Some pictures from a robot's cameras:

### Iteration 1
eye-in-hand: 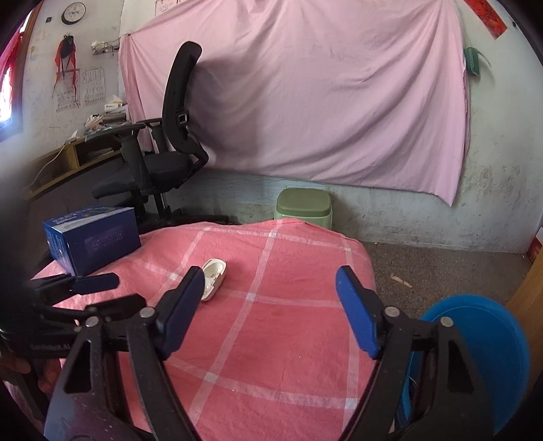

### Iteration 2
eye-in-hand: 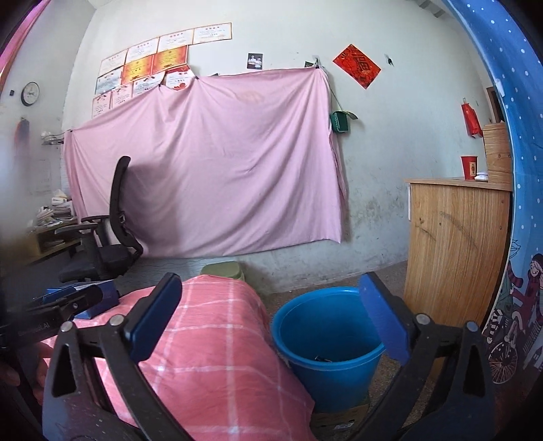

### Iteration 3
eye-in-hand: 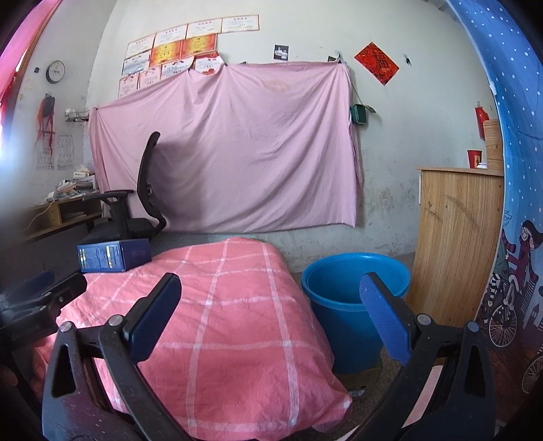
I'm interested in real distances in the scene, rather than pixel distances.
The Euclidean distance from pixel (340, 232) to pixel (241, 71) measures 1.28 metres.
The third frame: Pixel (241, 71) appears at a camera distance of 1.11 metres.
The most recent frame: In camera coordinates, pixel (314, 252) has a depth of 1.39 metres.
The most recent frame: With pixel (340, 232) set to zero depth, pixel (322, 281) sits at -0.84 metres.
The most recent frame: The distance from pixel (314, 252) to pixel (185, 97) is 1.36 metres.
